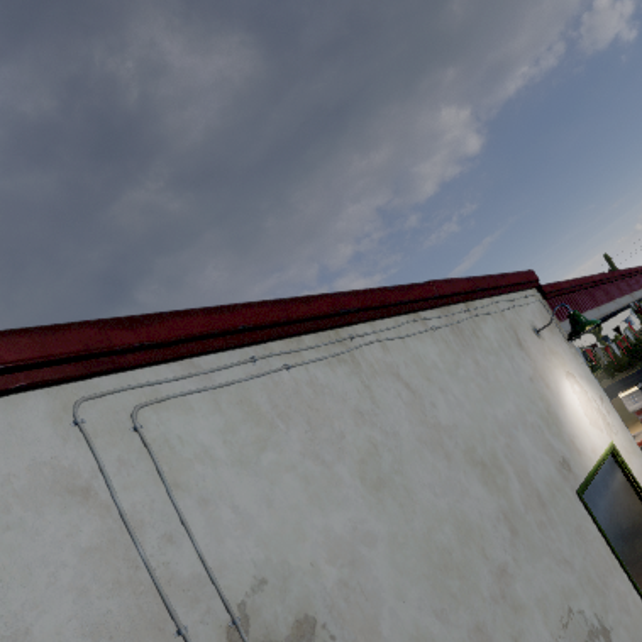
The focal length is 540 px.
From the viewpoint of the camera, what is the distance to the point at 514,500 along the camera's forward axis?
14.0 feet

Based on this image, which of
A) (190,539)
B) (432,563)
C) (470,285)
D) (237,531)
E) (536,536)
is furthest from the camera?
(470,285)

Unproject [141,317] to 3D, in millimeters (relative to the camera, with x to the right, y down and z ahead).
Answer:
(-908, 3, 2919)

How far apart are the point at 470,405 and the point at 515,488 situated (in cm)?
82

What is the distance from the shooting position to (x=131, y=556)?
227cm

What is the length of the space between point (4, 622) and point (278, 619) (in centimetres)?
113

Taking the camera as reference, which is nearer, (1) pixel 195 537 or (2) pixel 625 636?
(1) pixel 195 537

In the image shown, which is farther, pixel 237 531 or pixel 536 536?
pixel 536 536

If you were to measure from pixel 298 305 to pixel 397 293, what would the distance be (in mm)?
1272

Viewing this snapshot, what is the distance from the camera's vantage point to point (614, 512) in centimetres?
548

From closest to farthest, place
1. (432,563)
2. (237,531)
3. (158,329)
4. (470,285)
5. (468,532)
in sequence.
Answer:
(237,531), (158,329), (432,563), (468,532), (470,285)

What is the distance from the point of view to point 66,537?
2176 millimetres

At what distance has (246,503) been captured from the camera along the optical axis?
274cm

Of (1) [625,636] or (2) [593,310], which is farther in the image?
(2) [593,310]

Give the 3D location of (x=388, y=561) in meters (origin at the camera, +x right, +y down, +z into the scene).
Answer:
(0.41, 1.45, 3.09)

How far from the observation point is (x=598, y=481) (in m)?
5.65

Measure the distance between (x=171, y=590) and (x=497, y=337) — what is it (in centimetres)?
450

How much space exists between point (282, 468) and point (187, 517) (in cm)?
65

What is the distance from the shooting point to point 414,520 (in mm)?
3416

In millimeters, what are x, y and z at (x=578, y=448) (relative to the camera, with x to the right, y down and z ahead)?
(2870, 1423, 5653)

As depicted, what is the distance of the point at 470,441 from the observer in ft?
14.3

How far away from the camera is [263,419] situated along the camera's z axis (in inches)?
123

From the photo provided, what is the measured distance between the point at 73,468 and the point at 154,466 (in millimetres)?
348
